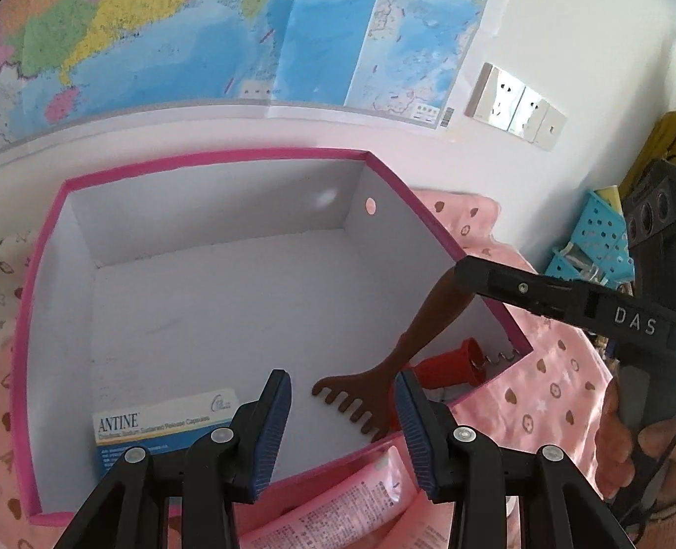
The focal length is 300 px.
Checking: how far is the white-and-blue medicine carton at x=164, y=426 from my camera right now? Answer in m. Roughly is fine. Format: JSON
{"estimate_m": 0.15}
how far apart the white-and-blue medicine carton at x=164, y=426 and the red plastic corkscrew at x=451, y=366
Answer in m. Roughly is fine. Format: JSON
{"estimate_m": 0.19}
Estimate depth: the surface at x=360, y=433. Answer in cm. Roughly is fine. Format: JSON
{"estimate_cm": 20}
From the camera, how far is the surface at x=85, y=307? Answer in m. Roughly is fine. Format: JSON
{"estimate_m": 0.19}
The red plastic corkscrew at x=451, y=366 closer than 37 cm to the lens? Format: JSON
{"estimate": true}
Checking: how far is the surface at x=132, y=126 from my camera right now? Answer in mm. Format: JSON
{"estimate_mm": 200}
